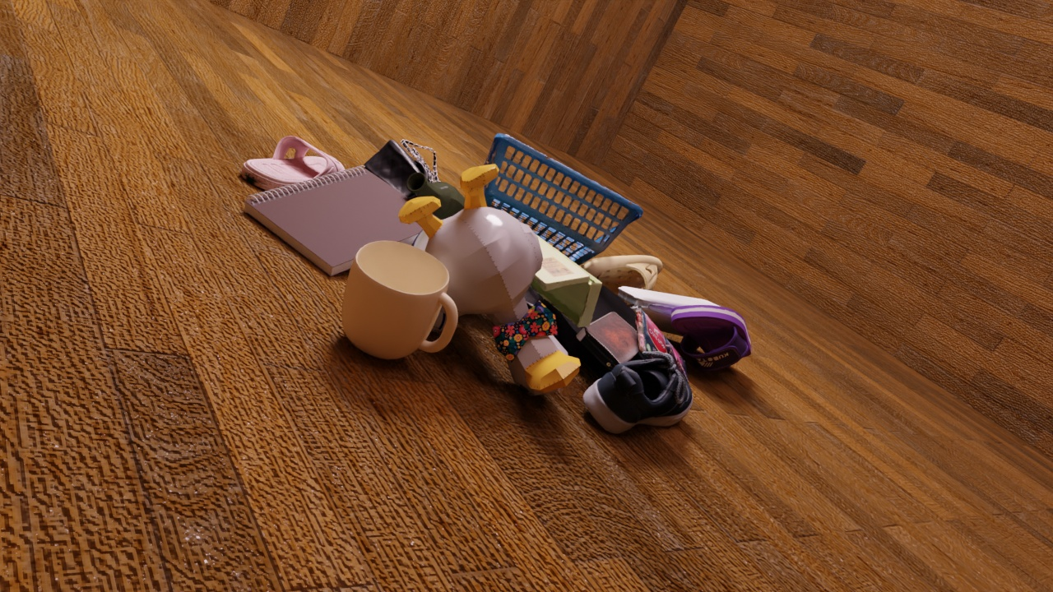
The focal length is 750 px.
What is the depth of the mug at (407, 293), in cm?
76.7
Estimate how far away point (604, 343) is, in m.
1.014
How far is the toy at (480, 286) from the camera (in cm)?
86.4
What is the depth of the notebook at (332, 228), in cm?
100.7
